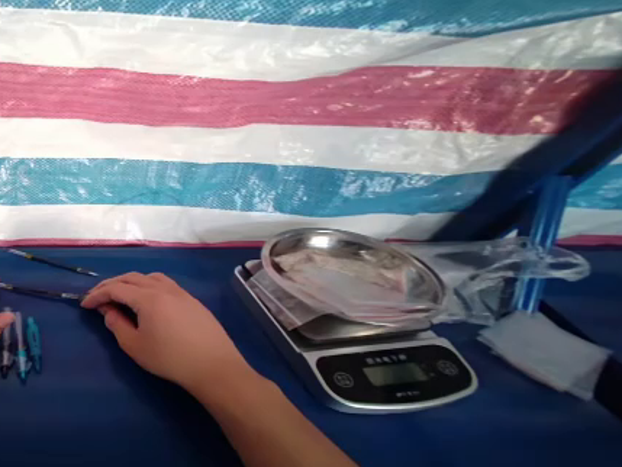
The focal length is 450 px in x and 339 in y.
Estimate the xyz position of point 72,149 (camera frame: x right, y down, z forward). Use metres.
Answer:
(-0.211, -0.117, 0.431)

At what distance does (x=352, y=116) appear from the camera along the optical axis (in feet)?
1.721

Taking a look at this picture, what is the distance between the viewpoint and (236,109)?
1.502 ft

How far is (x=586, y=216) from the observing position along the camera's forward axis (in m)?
0.784

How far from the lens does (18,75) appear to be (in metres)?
0.338

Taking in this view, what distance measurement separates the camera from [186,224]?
0.548 m

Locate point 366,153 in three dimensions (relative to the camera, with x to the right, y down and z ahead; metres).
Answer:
(0.050, -0.104, 0.558)

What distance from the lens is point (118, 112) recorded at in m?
0.418

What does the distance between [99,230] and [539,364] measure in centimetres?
43.2

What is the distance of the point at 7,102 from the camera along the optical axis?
1.185ft

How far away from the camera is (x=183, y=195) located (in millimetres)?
529

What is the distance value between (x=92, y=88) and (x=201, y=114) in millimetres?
107

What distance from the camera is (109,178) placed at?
0.475m

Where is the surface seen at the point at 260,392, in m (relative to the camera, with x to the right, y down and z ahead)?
(-0.029, 0.149, 0.360)
